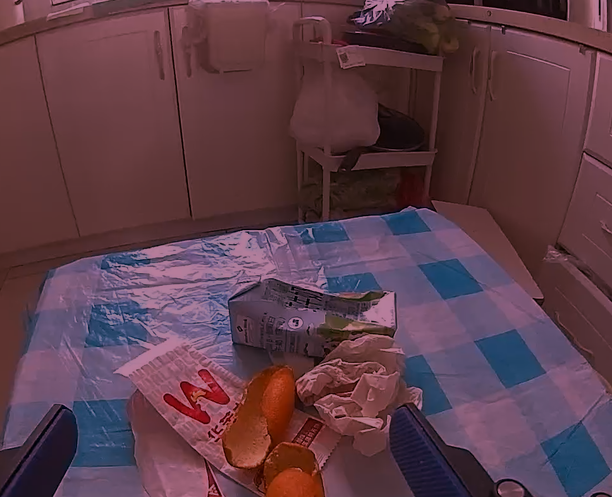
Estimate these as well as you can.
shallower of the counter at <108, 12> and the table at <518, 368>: the table
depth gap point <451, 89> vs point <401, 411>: 90.2 cm
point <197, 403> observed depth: 24.2 cm
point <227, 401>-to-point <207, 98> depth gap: 76.0 cm
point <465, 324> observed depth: 33.7 cm
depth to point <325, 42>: 80.8 cm
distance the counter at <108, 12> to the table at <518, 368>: 110.9 cm
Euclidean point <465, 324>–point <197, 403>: 24.5 cm
